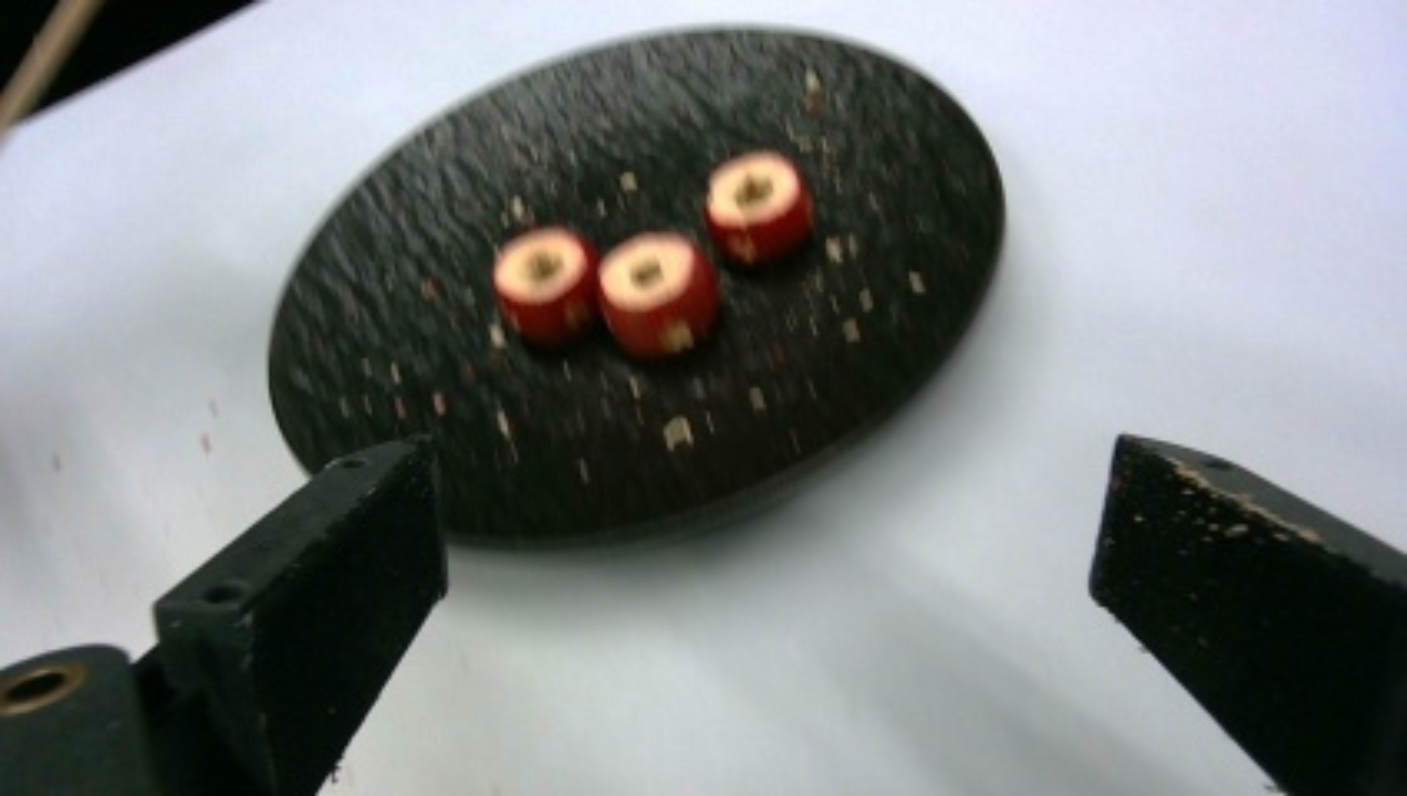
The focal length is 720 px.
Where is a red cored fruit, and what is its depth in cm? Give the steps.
Pixel: (662, 300)
Endpoints: (602, 295), (718, 295)
Size in the image = 718 − 602 = 116 px
True size ≈ 2.9 cm
Distance from the camera = focal length × true size / size in the image = 720 × 2.9 / 116 = 18.0 cm
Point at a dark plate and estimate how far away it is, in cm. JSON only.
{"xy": [602, 449], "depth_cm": 17.1}
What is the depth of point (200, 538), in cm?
20.0
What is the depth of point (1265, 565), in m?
0.068
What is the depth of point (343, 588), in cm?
6.8
